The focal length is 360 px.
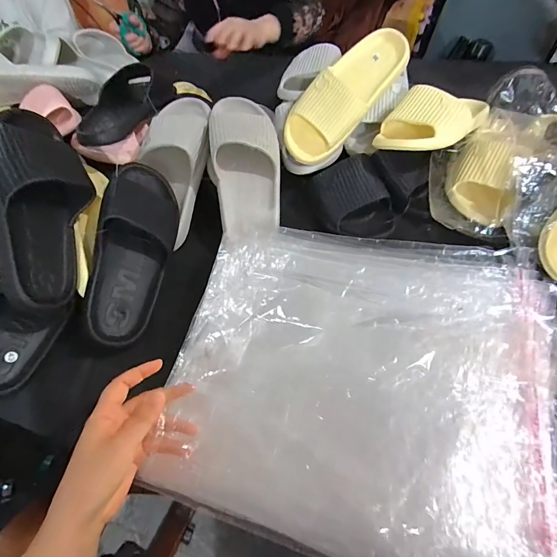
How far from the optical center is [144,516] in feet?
3.512

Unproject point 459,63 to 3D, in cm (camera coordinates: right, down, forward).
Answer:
(61.3, -72.9, 121.4)

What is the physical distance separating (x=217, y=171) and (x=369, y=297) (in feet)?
1.013

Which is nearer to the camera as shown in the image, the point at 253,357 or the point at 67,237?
the point at 253,357

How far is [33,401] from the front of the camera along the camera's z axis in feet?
1.578

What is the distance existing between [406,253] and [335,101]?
0.900 feet

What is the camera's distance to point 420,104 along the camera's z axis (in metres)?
0.541

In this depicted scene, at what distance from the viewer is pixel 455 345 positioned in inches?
15.40

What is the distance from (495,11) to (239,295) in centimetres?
125.2

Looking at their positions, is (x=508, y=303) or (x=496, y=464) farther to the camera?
(x=508, y=303)

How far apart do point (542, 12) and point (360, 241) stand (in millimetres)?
1021

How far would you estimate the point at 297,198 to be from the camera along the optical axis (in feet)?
1.921

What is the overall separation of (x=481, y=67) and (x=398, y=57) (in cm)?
79.5

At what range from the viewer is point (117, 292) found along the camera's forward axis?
1.610 feet

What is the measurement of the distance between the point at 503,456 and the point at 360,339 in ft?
0.553

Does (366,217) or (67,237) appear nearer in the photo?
(67,237)

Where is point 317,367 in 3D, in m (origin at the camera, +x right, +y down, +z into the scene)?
(0.043, 0.100, 0.401)

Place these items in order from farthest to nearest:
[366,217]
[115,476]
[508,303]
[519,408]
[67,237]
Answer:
1. [366,217]
2. [67,237]
3. [508,303]
4. [519,408]
5. [115,476]

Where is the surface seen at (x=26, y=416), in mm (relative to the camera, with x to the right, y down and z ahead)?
(-333, 183, 474)

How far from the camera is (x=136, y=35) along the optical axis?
0.921 meters

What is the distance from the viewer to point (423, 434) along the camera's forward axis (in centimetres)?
35.1

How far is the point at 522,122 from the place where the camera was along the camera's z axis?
0.615 metres

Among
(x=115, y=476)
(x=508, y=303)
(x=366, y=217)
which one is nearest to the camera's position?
(x=115, y=476)
